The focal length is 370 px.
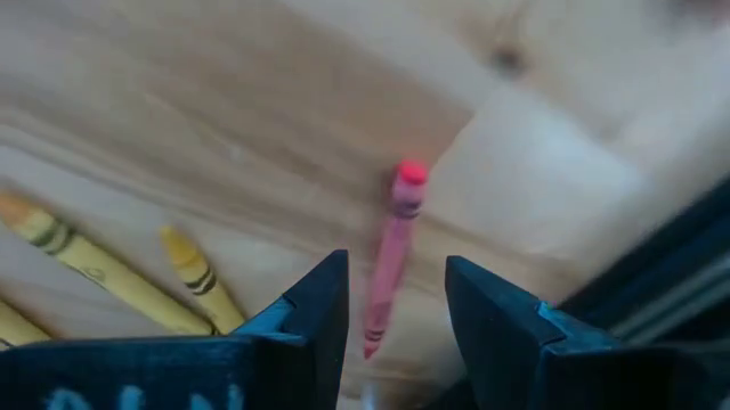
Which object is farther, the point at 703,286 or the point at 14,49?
the point at 703,286

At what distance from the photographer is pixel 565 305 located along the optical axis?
14.9 centimetres

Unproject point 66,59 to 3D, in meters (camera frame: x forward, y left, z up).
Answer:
(0.077, 0.065, 0.031)

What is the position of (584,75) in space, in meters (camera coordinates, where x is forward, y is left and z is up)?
(0.090, -0.052, 0.032)

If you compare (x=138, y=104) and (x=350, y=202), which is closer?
(x=138, y=104)

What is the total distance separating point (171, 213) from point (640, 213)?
0.15m

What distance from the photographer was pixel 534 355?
0.06 metres

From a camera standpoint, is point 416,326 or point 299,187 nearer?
point 299,187

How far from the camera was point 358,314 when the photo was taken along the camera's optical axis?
0.14 m

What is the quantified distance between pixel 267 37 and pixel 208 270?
0.244 feet

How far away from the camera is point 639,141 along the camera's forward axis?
0.342 ft

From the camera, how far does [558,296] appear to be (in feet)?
0.48

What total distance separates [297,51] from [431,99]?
3.3 centimetres

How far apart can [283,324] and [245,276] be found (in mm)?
66

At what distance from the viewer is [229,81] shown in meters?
0.08

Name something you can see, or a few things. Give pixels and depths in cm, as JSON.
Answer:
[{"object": "red crayon", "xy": [394, 262], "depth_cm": 11.9}]

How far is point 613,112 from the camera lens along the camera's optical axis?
0.10 metres

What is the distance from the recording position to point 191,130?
90 mm
